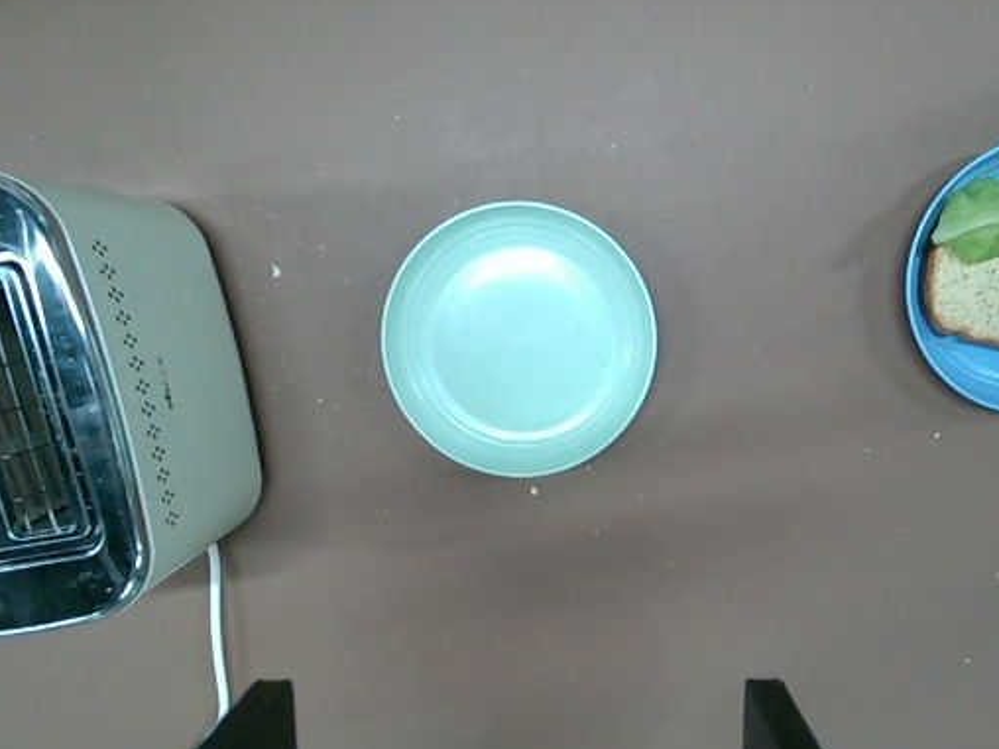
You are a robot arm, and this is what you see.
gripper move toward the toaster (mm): left by 243, up by 56, forward by 238
